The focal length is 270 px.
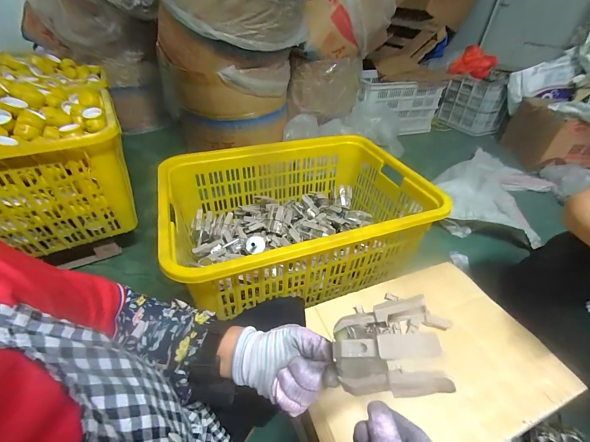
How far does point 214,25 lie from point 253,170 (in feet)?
1.88

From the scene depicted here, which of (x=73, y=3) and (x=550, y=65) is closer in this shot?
(x=73, y=3)

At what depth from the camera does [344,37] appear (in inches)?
58.24

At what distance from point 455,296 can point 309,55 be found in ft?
4.79

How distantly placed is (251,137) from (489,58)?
1784mm

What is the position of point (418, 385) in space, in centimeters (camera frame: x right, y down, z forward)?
(10.6, 14.1, 23.5)

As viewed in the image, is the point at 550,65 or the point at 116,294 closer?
the point at 116,294

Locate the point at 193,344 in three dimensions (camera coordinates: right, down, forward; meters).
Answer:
(-0.121, 0.147, 0.326)

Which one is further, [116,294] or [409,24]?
[409,24]

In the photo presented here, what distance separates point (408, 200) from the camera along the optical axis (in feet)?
3.30

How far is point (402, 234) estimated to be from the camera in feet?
2.64

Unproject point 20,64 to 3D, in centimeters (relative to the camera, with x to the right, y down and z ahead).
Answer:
(-113.2, -64.6, 112.8)

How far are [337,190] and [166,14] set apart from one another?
105.5 cm

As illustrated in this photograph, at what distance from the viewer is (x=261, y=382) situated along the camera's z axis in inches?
12.19

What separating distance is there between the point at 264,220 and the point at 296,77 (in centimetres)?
96.1

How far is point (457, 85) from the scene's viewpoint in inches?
82.77

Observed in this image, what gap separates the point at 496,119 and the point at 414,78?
753 millimetres

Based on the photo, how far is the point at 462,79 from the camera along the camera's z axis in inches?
80.95

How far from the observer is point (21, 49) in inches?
60.22

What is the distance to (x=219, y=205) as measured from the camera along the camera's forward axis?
1.09 m

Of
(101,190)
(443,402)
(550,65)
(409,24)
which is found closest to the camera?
(443,402)

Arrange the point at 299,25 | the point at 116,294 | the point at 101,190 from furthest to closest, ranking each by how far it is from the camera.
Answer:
the point at 299,25 > the point at 101,190 > the point at 116,294

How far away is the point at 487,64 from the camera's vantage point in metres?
1.94
